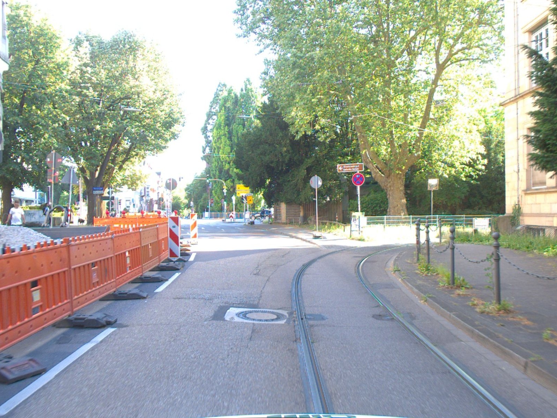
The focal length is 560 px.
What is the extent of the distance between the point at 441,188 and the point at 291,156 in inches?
457

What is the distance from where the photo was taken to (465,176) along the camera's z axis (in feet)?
134

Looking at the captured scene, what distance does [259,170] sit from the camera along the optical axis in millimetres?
47514

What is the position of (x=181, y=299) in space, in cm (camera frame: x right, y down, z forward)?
(-166, 148, 966)

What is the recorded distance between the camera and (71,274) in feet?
24.9

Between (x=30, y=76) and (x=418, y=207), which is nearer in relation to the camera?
(x=30, y=76)

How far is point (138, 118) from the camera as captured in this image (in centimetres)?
4704

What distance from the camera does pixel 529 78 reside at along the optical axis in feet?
33.9

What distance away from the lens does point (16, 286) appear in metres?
5.90

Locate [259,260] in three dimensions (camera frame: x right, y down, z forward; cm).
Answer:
(-58, 148, 1704)

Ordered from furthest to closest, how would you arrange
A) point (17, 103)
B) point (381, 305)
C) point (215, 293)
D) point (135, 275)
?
point (17, 103)
point (135, 275)
point (215, 293)
point (381, 305)

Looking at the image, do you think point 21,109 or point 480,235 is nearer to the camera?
point 480,235

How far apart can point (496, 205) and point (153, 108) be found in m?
28.3

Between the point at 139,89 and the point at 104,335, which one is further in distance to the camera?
the point at 139,89

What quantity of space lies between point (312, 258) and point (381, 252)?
11.2 ft

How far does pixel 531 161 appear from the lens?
10.1 m

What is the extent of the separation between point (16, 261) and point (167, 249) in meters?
10.1

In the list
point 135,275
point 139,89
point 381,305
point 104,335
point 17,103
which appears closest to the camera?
point 104,335

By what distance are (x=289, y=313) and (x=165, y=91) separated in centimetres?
3955

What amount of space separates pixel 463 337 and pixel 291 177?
1510 inches

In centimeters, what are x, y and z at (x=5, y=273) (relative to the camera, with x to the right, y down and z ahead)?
(-274, 62, 566)

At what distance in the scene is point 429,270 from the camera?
12445mm

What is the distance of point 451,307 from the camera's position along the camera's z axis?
844 cm
